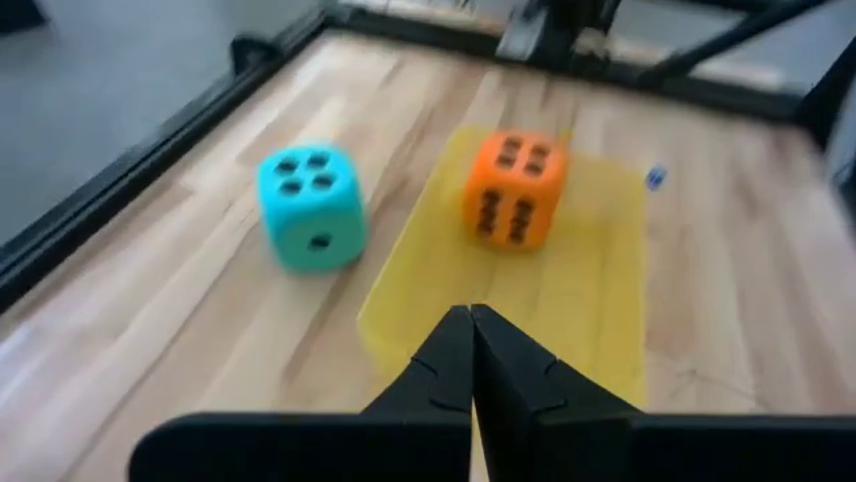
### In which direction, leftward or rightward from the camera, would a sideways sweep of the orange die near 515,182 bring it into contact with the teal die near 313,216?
leftward

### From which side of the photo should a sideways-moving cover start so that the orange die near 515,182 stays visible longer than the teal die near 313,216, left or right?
left

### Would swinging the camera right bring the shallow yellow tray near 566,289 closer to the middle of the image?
yes

